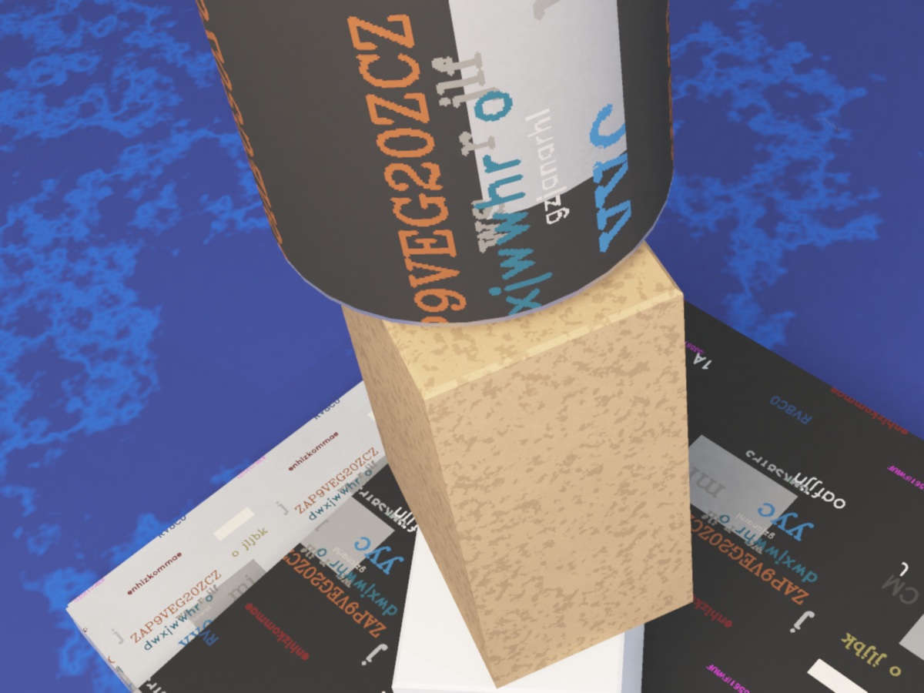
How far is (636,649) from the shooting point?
336mm

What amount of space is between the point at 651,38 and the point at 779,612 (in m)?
0.196

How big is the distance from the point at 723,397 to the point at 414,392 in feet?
0.629

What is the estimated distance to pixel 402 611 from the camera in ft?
1.236

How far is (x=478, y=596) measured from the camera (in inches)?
10.49

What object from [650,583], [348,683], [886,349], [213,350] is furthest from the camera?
[213,350]

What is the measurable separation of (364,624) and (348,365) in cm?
11.3

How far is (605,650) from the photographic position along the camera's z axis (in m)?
0.296

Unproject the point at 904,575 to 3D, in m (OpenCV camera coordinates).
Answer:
(0.107, 0.055, 0.365)

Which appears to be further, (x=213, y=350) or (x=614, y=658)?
(x=213, y=350)

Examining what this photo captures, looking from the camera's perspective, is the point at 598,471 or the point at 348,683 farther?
the point at 348,683

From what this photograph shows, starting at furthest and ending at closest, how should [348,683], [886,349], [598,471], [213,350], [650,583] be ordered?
[213,350] > [886,349] > [348,683] > [650,583] > [598,471]

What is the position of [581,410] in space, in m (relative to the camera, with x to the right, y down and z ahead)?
(0.019, 0.010, 0.239)

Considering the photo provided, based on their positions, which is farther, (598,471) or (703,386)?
(703,386)

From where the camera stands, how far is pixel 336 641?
37.4 centimetres

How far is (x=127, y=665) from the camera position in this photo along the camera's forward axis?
395mm

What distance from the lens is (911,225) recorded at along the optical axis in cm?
47.5

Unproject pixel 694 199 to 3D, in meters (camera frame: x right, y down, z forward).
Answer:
(0.076, -0.048, 0.495)

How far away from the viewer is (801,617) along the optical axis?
36.1 cm

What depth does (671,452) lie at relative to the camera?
258 mm

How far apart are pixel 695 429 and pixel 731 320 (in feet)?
0.230

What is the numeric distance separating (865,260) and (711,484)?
11.8cm

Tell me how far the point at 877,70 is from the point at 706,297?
11.8cm
